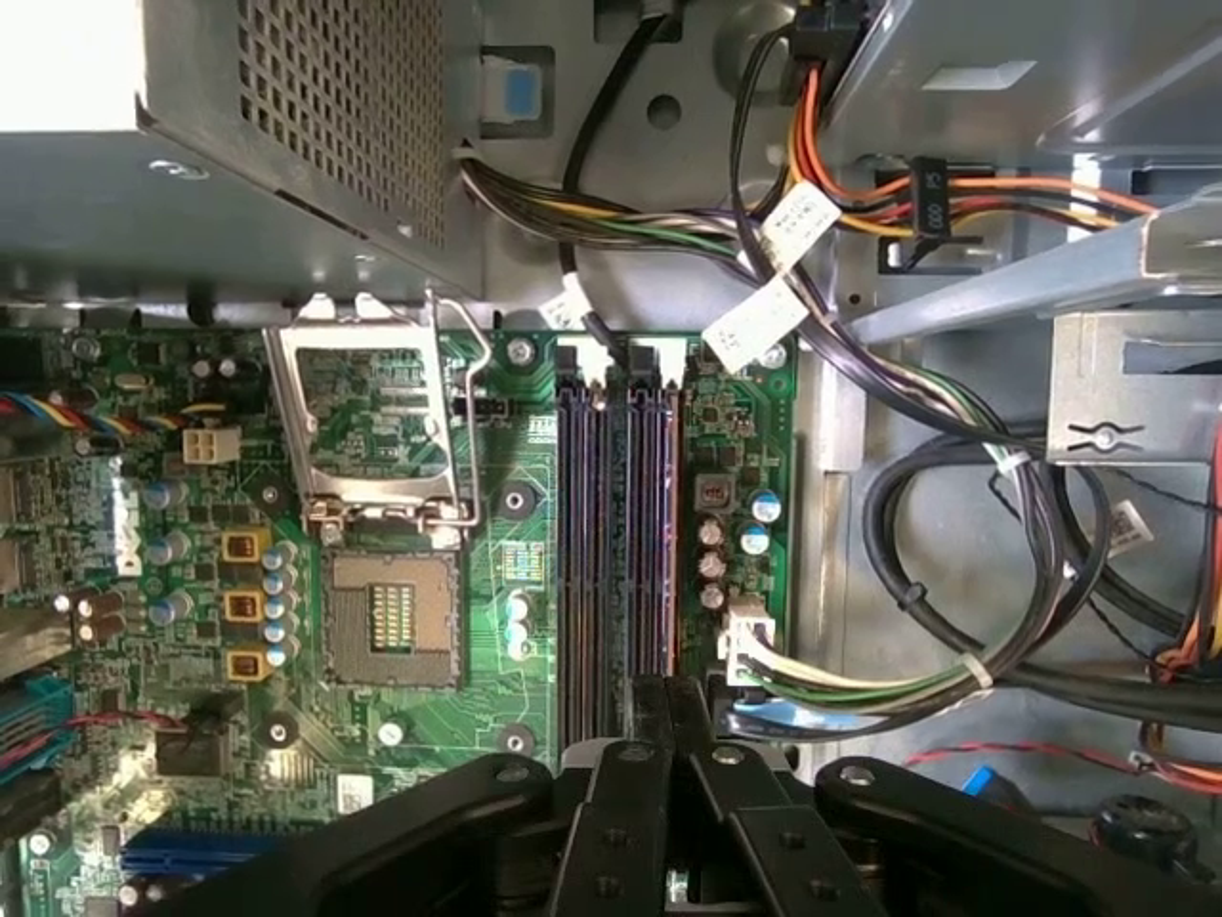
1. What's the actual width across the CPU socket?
about 41 millimetres
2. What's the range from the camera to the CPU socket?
about 229 millimetres
